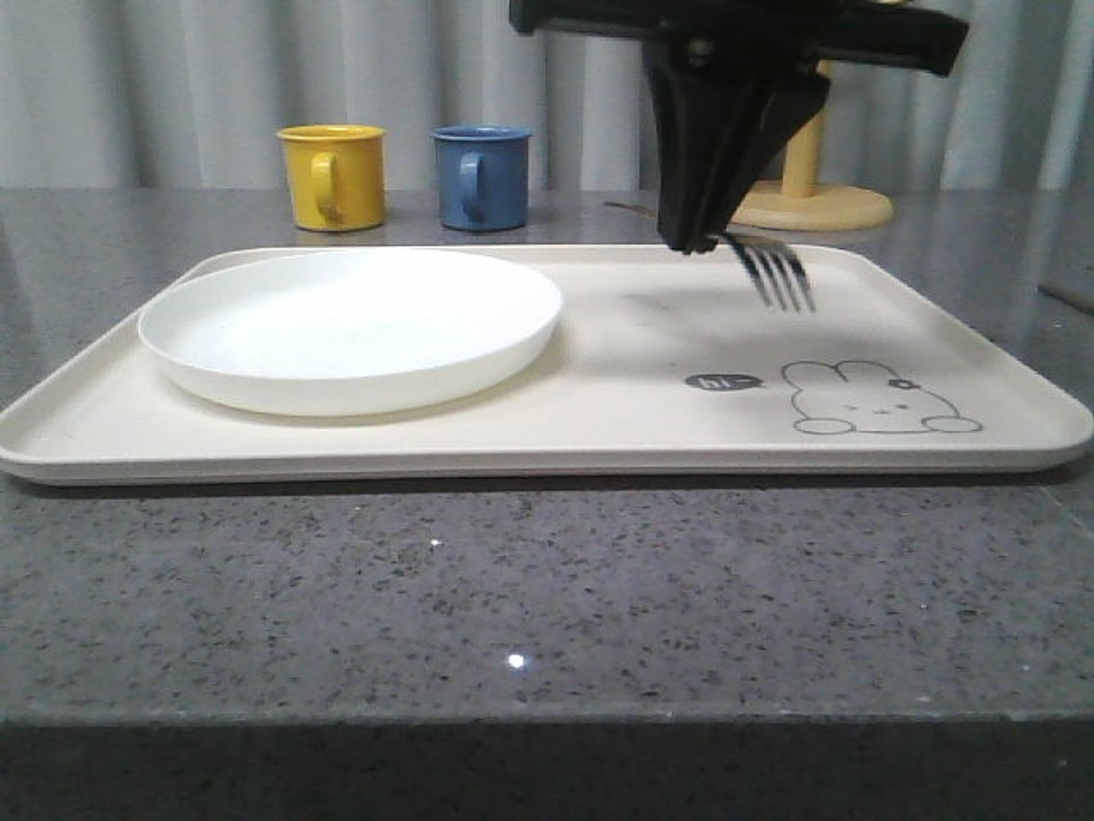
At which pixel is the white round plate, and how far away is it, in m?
(216, 330), 0.405 m
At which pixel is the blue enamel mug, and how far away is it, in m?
(481, 166), 0.587 m
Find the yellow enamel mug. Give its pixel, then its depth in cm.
(334, 170), 58.6 cm
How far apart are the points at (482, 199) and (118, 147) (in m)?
0.394
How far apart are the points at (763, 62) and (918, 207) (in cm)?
64.6
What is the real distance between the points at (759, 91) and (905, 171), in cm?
63.1
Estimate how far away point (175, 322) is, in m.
0.383
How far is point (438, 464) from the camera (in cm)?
26.5
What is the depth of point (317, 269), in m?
0.452
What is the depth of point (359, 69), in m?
0.731
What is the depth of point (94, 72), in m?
0.742
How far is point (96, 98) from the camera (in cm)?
74.7
